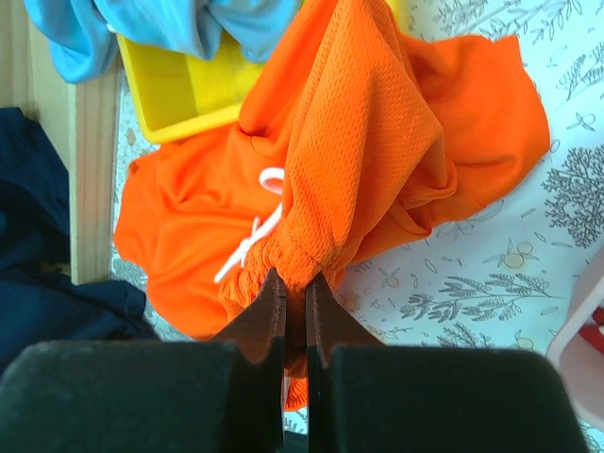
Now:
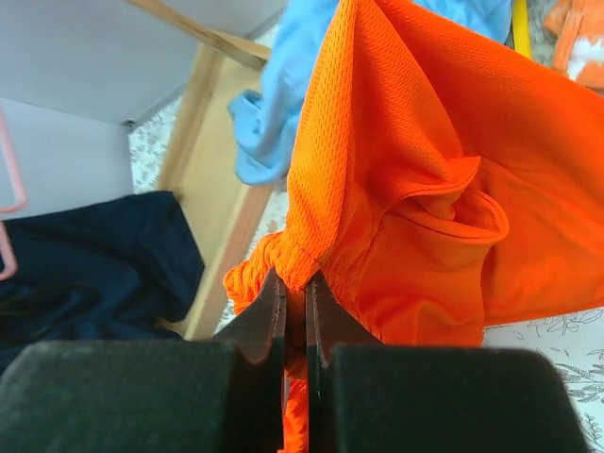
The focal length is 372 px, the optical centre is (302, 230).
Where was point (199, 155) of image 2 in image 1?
[38, 53]
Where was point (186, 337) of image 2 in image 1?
[72, 279]
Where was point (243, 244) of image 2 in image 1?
[103, 164]
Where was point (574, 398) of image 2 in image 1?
[469, 317]
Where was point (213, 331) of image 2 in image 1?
[107, 268]
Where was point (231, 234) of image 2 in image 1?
[77, 154]
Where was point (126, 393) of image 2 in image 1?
on the gripper
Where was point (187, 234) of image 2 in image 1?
[55, 159]
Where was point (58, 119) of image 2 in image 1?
out of view
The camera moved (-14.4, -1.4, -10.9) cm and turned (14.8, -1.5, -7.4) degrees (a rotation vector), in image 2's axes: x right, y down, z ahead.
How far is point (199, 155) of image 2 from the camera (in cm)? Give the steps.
In image 1: (38, 53)
Lens distortion: small
Without the rotation = (38, 53) rotated by (-14.8, 1.5, 7.4) degrees = (91, 134)
Disparity in x = 91 - 199 = -108 px
Pixels from centre = 91 - 302 = -211 px
Depth = (focal length * move right - pixels from centre * move ahead) / disparity = (372 * (-14.4) - (-211) * (-10.9)) / (-108) = (-5356.8 - 2299.9) / (-108) = -7656.7 / (-108) = 70.9 cm
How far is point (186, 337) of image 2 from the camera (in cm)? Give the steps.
In image 1: (72, 279)
Lens distortion: small
Without the rotation = (72, 279) rotated by (-14.8, 1.5, 7.4) degrees = (61, 349)
Disparity in x = 61 - 186 = -125 px
Pixels from centre = 61 - 302 = -241 px
Depth = (focal length * move right - pixels from centre * move ahead) / disparity = (372 * (-14.4) - (-241) * (-10.9)) / (-125) = (-5356.8 - 2626.9) / (-125) = -7983.7 / (-125) = 63.9 cm
